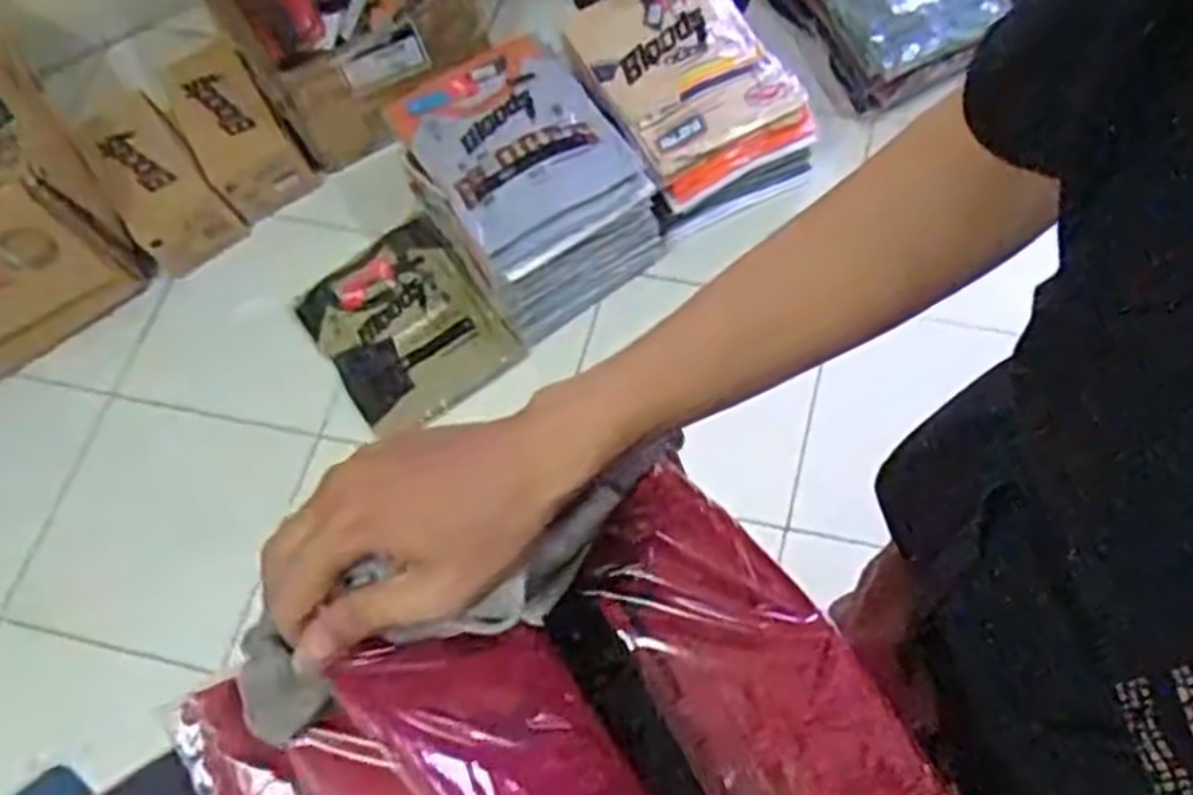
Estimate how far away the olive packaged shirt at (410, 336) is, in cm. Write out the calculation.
Endpoints: (355, 256), (459, 405)
Physical span ~ 31.6 cm
Span in the image = sqrt((459 - 355)**2 + (405 - 256)**2) = 182 px
Focal length ~ 980 px
Depth = focal length * physical span / span in the image = 980 * 31.6 / 182 = 170.2 cm
